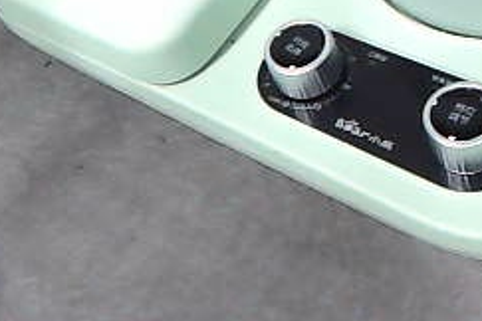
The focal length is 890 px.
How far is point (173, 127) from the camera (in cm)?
49.7
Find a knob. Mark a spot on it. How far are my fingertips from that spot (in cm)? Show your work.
Where the fingertips would meet: pixel (280, 265), depth ≈ 12.3 cm
Knob: pixel (304, 54), depth ≈ 40.5 cm
Ahead = object depth - fingertip depth = 40.5 - 12.3 = 28.2 cm
Right of the fingertips ≈ 1.3 cm
Down from the fingertips ≈ -2.8 cm
Total distance = sqrt(ahead^2 + right^2 + down^2) = sqrt(28.2^2 + 1.3^2 + (-2.8)^2) = 28.4 cm
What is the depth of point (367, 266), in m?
0.412
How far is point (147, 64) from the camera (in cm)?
43.0
